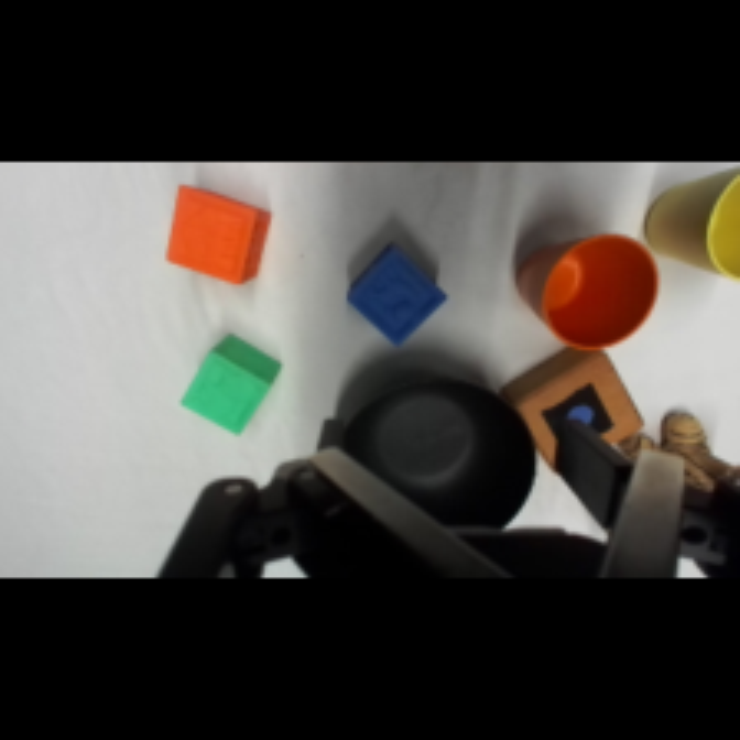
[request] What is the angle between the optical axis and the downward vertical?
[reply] Approximately 18 deg.
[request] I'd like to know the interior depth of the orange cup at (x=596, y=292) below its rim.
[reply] Approximately 3.0 inches.
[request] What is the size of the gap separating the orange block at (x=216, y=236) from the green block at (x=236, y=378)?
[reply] Approximately 2.1 inches.
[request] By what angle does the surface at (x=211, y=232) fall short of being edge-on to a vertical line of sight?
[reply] Approximately 88 deg.
